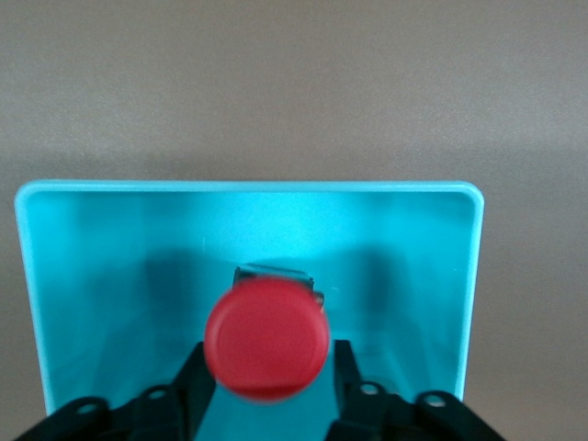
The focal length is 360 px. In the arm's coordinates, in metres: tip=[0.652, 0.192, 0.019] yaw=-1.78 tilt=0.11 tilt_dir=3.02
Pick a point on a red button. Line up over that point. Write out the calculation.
Red button: pixel (267, 339)
Where the gripper would land: (277, 327)
Gap right in the picture ≈ 0.002 m
Gap up in the picture ≈ 0.031 m, ignoring height (the point only appears below the landing spot because of the viewpoint)
Picture right, in the arm's axes = (cos(yaw), sin(yaw)) = (cos(-1.78), sin(-1.78)) = (-0.208, -0.978)
Picture up, in the arm's axes = (-sin(yaw), cos(yaw)) = (0.978, -0.208)
Move = gap right * picture right + gap up * picture up = 0.002 * (-0.208, -0.978) + 0.031 * (0.978, -0.208) = (0.030, -0.008) m
New position = tip + move = (0.652, 0.192) + (0.030, -0.008) = (0.682, 0.184) m
Distance to move = sqrt(0.030^2 + (-0.008)^2) = 0.031 m
Lined up before moving (within 0.02 m)? 0.031 >= 0.02, so no
